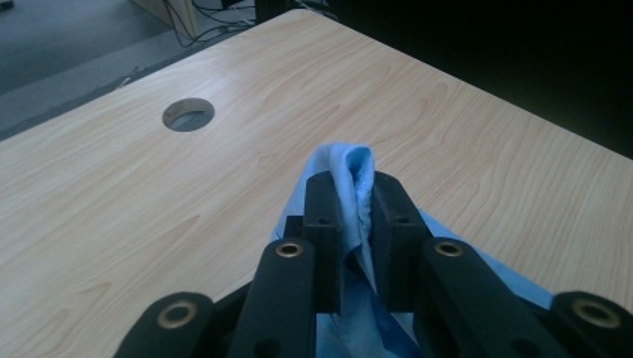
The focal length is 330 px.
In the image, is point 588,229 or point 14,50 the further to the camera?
point 14,50

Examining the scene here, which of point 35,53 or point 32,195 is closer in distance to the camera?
point 32,195

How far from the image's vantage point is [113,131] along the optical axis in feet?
0.984

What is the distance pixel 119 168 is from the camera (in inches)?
10.74

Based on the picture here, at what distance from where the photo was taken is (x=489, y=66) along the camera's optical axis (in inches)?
18.15

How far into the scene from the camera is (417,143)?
0.308m

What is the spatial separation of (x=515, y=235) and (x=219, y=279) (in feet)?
0.732

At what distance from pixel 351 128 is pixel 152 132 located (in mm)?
187

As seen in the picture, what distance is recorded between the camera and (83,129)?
0.981ft

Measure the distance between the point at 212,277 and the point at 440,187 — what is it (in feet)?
0.635

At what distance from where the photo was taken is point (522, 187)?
0.280 meters

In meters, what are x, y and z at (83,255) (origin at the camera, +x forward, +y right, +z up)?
(0.225, -0.162, -0.053)

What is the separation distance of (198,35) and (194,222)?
4.794ft

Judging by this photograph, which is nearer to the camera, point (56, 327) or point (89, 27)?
point (56, 327)

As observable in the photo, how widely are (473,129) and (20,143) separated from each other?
42.0 centimetres

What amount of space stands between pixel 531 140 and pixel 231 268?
30.4cm

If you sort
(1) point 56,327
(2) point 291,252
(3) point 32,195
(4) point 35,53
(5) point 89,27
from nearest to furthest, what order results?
(2) point 291,252 → (1) point 56,327 → (3) point 32,195 → (4) point 35,53 → (5) point 89,27

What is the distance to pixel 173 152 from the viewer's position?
0.942 feet

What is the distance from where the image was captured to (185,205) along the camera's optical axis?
25.3cm

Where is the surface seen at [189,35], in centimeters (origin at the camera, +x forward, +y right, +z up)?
(143.2, -56.0, 63.6)

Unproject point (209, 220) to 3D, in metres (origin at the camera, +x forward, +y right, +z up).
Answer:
(0.246, -0.081, -0.032)

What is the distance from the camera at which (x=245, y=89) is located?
34.6 cm

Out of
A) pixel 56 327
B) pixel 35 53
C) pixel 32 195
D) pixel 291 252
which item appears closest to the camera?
pixel 291 252
